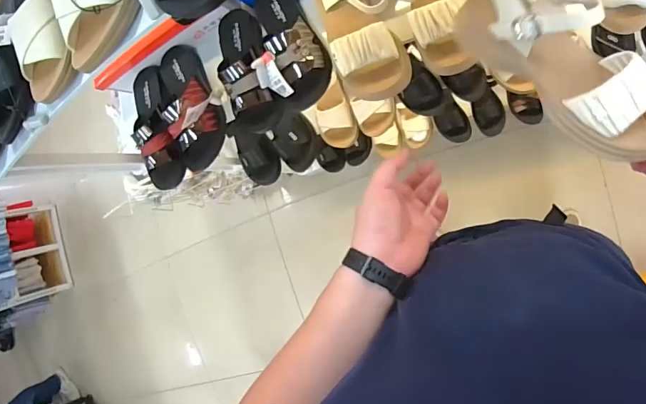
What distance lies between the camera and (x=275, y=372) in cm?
39.9

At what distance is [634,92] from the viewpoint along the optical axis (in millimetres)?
313

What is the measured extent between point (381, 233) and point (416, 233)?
0.169 feet

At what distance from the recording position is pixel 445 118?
1.408m

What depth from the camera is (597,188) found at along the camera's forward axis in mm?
1330

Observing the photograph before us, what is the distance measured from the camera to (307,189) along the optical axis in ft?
5.805

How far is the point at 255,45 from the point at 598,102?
524 mm

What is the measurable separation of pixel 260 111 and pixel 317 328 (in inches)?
15.26

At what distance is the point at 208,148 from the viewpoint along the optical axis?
0.722 meters

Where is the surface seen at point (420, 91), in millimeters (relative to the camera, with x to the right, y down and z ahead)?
(200, -245, 919)

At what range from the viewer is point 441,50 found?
565 mm

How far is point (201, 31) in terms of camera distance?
2.433 feet

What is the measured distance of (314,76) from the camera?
2.090 feet

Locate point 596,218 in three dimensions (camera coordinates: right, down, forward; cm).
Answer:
(95.9, 2.9, 134.1)

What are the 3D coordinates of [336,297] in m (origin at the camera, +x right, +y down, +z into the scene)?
(0.012, 0.088, 0.401)
